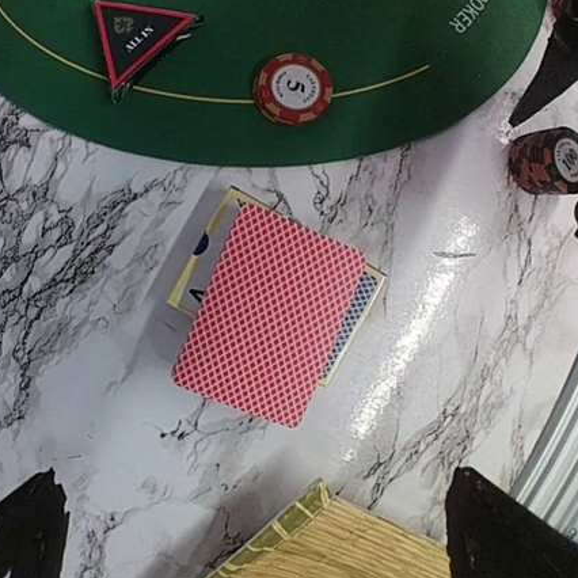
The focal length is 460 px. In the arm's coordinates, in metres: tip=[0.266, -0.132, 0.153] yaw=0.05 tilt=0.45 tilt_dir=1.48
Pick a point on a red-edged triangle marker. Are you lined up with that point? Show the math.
Red-edged triangle marker: pixel (140, 37)
Where the gripper would land: (238, 387)
Gap right in the image ~ -0.050 m
Gap up in the image ~ 0.183 m
Image right, in the arm's axes = (cos(yaw), sin(yaw)) = (cos(0.05), sin(0.05)) = (0.999, 0.050)
Image up, in the arm's axes = (-sin(yaw), cos(yaw)) = (-0.050, 0.999)
Move = gap right * image right + gap up * image up = -0.050 * (0.999, 0.050) + 0.183 * (-0.050, 0.999) = (-0.059, 0.180) m
Target = tip + move = (0.266, -0.132) + (-0.059, 0.180) = (0.207, 0.048) m
Distance to move = sqrt((-0.059)**2 + 0.180**2) = 0.189 m
Lined up (within 0.02 m)? 0.189 >= 0.02, so no
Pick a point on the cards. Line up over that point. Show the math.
Cards: pixel (272, 318)
Where the gripper would land: (238, 387)
Gap right in the image ~ 0.016 m
Gap up in the image ~ 0.031 m
Image right, in the arm's axes = (cos(yaw), sin(yaw)) = (cos(0.05), sin(0.05)) = (0.999, 0.050)
Image up, in the arm's axes = (-sin(yaw), cos(yaw)) = (-0.050, 0.999)
Move = gap right * image right + gap up * image up = 0.016 * (0.999, 0.050) + 0.031 * (-0.050, 0.999) = (0.014, 0.032) m
Target = tip + move = (0.266, -0.132) + (0.014, 0.032) = (0.280, -0.100) m
Distance to move = sqrt(0.014**2 + 0.032**2) = 0.035 m
Lined up to begin with (within 0.02 m)? 0.035 >= 0.02, so no
